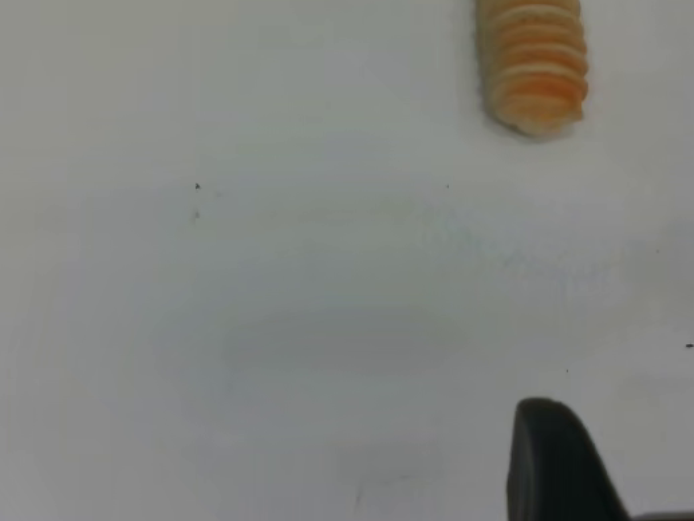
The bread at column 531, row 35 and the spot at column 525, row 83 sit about 3.5 centimeters from each other.
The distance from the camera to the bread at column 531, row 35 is 50.6 centimeters.
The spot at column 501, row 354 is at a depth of 45.7 centimeters.
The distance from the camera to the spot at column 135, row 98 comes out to 53.8 centimeters.
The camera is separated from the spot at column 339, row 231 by 49.3 centimeters.
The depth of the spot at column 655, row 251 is 48.6 centimeters.
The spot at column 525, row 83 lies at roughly 49.2 centimeters from the camera.
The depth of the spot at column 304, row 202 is 50.2 centimeters.
